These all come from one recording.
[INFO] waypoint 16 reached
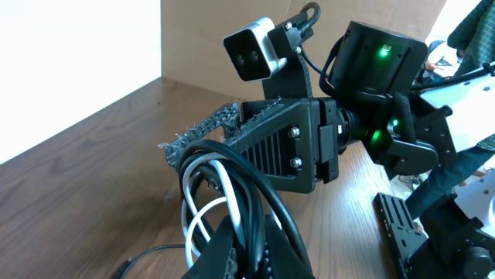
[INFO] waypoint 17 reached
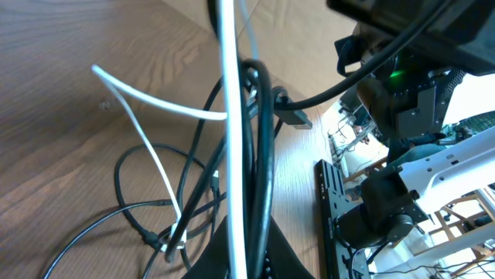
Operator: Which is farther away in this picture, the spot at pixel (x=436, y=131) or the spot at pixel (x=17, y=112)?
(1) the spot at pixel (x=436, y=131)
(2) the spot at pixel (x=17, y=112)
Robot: 2
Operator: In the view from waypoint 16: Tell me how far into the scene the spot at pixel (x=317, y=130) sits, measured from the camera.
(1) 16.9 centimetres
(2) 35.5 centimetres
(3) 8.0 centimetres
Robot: 1
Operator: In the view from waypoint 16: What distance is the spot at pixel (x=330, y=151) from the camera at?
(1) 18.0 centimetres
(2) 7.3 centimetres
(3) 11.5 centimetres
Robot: 1
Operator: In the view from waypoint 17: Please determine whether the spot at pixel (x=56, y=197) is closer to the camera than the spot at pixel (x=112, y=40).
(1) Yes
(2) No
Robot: 1
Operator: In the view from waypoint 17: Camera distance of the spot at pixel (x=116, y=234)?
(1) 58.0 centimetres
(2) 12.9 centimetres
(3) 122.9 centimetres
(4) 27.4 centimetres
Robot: 4
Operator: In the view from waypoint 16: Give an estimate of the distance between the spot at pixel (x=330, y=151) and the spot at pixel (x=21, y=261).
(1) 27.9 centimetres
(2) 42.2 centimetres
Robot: 2
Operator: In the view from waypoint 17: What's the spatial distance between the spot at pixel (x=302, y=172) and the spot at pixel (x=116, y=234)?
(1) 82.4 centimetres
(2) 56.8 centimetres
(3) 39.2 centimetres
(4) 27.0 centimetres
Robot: 3
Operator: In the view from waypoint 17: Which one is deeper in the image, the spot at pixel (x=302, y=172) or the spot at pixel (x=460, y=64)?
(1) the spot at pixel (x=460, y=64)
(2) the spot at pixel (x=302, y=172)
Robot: 2
